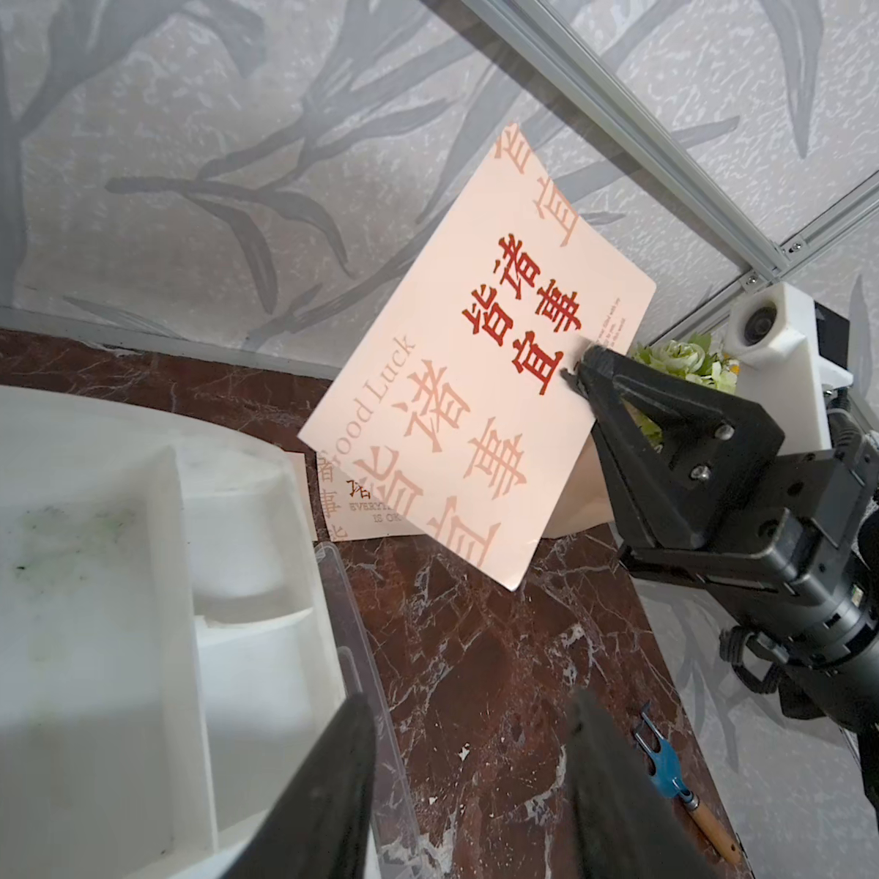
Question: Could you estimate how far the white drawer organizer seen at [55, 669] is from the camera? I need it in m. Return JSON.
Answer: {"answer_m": 0.167}

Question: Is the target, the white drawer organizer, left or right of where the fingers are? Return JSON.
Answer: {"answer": "left"}

